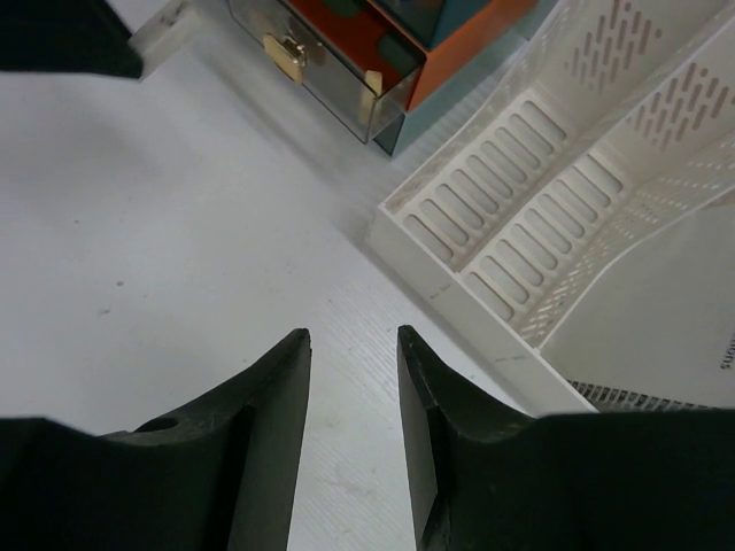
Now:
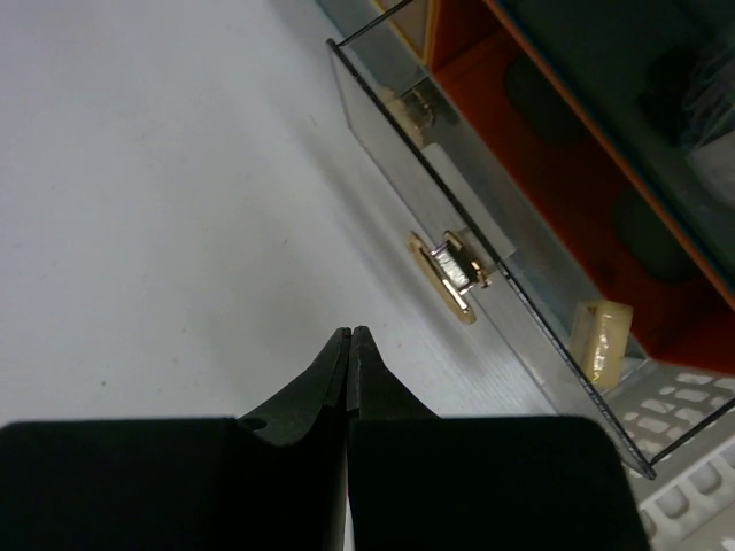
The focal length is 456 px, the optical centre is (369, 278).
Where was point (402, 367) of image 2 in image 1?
[286, 184]
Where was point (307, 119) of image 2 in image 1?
[204, 46]
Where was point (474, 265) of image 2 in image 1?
[299, 48]
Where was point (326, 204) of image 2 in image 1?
[223, 94]
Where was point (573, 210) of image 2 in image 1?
[355, 46]
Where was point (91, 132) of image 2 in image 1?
hidden
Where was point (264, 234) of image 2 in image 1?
[184, 115]
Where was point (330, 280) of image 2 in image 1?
[232, 138]
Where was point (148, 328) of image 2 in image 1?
[106, 181]
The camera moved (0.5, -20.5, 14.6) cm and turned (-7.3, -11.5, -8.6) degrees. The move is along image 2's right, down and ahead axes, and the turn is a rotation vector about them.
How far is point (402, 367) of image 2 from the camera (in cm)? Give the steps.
In image 1: (286, 184)
Lens distortion: small
Without the rotation = (286, 184) rotated by (7.3, 11.5, 8.6) degrees = (397, 118)
Disparity in y = 118 - 367 = -249 px
Pixels from centre = 118 - 278 = -160 px
Depth = (focal length * move down - pixels from centre * move ahead) / disparity = (456 * (-20.5) - (-160) * 14.6) / (-249) = (-9348 - (-2336)) / (-249) = -7012 / (-249) = 28.2 cm
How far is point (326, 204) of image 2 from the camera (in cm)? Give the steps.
In image 1: (223, 94)
Lens distortion: small
Without the rotation = (223, 94) rotated by (7.3, 11.5, 8.6) degrees = (347, 17)
Disparity in y = 17 - 204 = -187 px
Pixels from centre = 17 - 278 = -261 px
Depth = (focal length * move down - pixels from centre * move ahead) / disparity = (456 * (-20.5) - (-261) * 14.6) / (-187) = (-9348 - (-3810.6)) / (-187) = -5537.4 / (-187) = 29.6 cm
